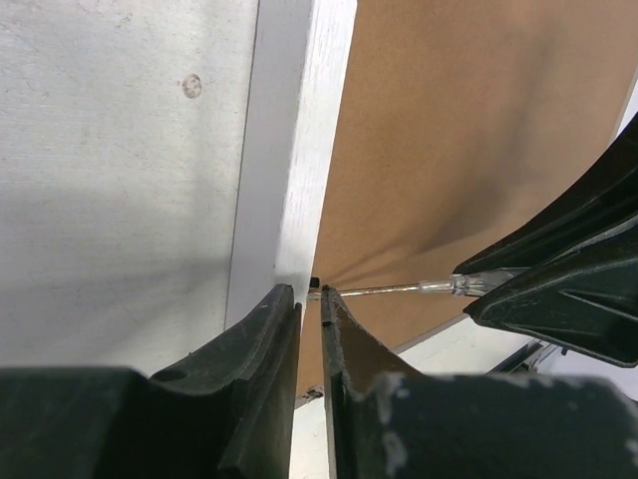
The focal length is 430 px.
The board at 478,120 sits 9.1 inches from the camera.
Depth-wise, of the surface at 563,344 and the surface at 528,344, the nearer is the surface at 563,344.
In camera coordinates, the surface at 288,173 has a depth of 5.4 inches.
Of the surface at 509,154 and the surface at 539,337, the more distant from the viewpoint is the surface at 509,154.
